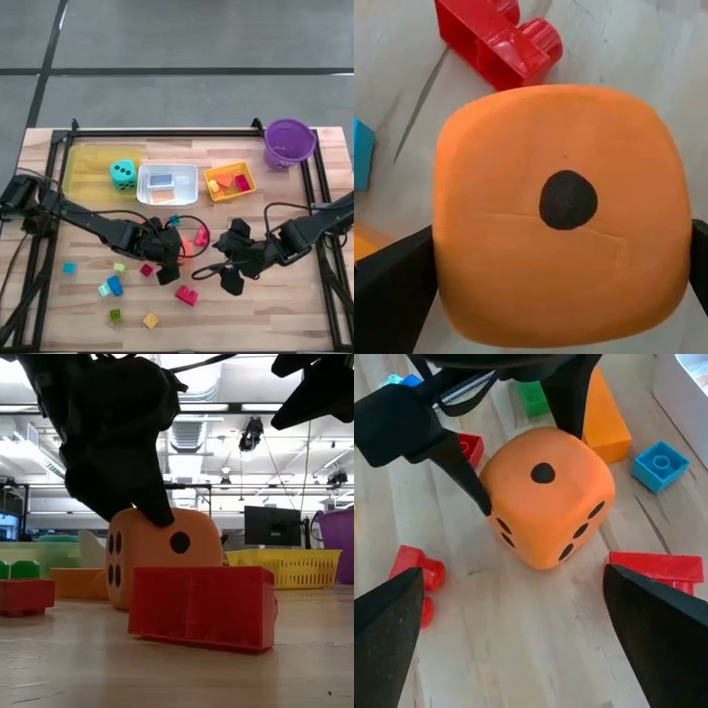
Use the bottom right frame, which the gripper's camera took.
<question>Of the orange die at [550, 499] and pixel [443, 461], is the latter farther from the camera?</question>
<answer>No</answer>
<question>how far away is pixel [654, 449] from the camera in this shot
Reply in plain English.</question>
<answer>Its depth is about 0.298 meters.</answer>
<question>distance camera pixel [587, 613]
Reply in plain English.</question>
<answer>0.260 meters from the camera.</answer>
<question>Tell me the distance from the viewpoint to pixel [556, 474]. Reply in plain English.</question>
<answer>I'd say 0.221 meters.</answer>
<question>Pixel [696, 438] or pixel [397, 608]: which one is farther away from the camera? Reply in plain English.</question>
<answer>I think pixel [696, 438].</answer>
